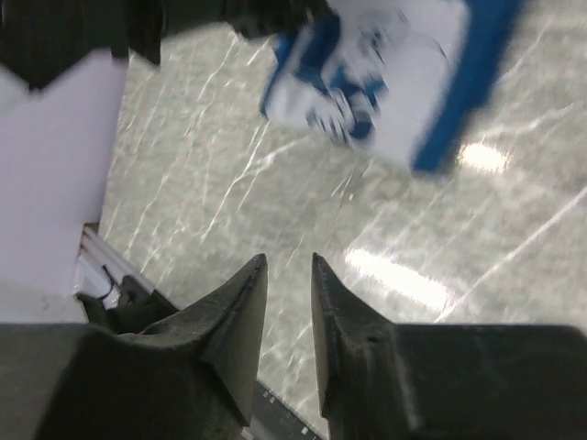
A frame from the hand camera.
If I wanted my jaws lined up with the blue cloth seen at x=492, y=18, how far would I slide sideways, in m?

Right by 0.152 metres

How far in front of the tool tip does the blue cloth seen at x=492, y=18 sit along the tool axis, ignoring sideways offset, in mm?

216 millimetres

